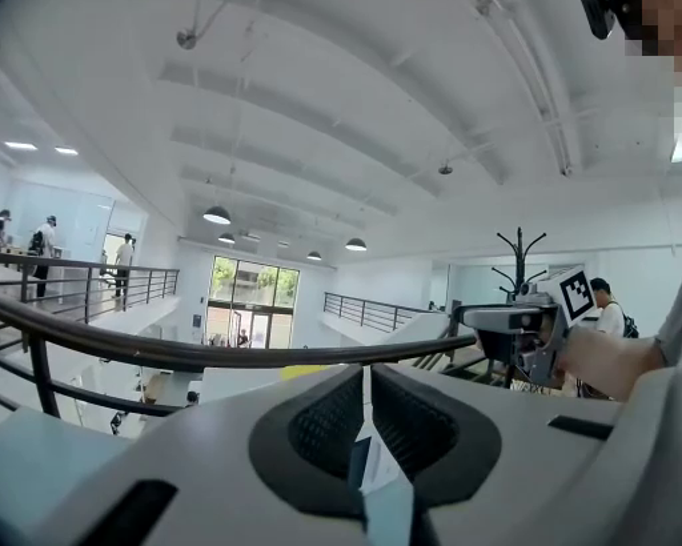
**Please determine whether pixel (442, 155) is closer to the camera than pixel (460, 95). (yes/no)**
No.

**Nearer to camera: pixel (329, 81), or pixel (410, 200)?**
Pixel (329, 81).

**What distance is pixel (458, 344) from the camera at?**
1.14 m.

